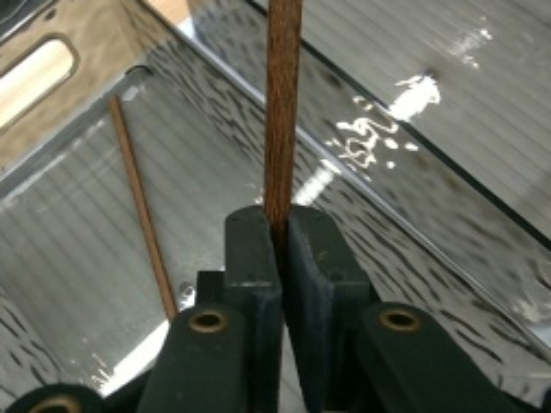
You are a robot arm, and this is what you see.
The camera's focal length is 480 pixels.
- Camera-to-thin brown wooden chopstick near (280, 81) range?
- Looks like 79 mm.
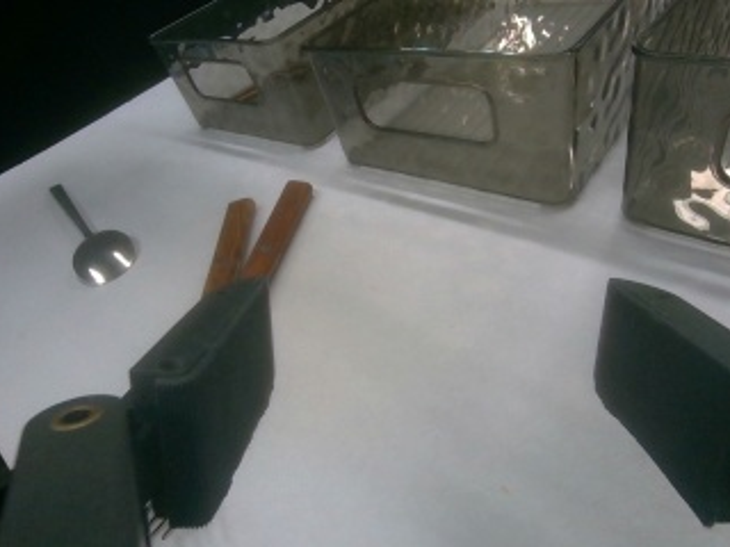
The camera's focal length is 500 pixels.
- Camera-to-metal spoon near (101, 249) range?
- Looks like 319 mm.
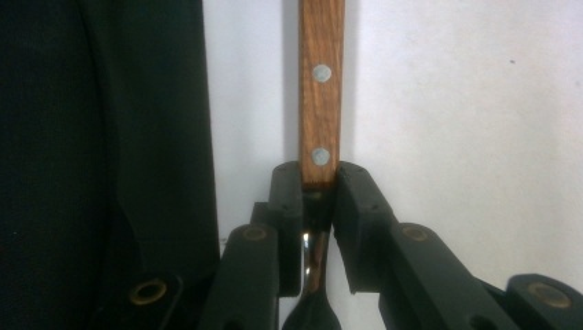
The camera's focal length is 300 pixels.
- Camera-to-point (561, 197) range?
- Looks like 116 mm.
